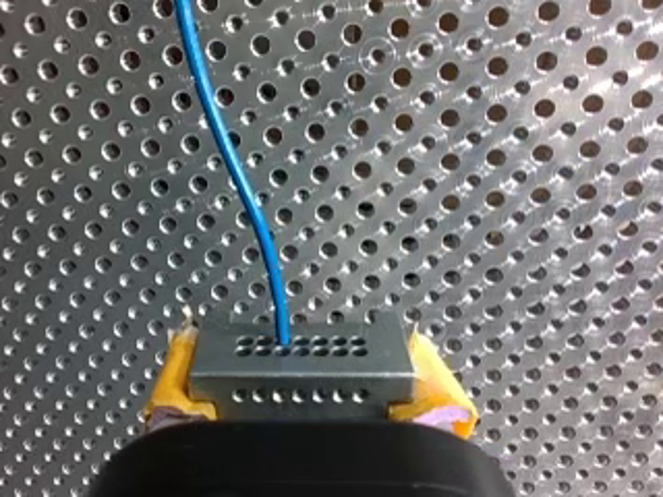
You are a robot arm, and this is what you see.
**Question:** does pixel 504,319 sit further than 0.6 meters away from the lens
Write 1 for yes and 0 for no.
**Answer:** 0

**Question:** Depth to pixel 7,179, please. Report lengths in metres. Roughly is fine.
**Answer:** 0.31 meters.

**Question:** Check: pixel 289,336 nearer than 0.2 meters to camera? Write 1 for yes and 0 for no.
**Answer:** 1

**Question:** Give me the range from the camera to pixel 614,108. Report lengths in metres. Roughly is fine.
**Answer:** 0.28 meters.

**Question:** Pixel 289,336 is how far from pixel 637,67? Report lengths in metres. Roughly is fine.
**Answer:** 0.22 meters.

**Question:** Depth reading at pixel 637,67? Report lengths in metres. Roughly is fine.
**Answer:** 0.27 meters.

**Question:** What distance separates pixel 351,373 from the camera? Report lengths in metres. Roughly is fine.
**Answer:** 0.11 meters.

**Question:** If I'm looking through this camera, how far away is pixel 529,369? Report lengths in metres. Roughly is fine.
**Answer:** 0.34 meters.

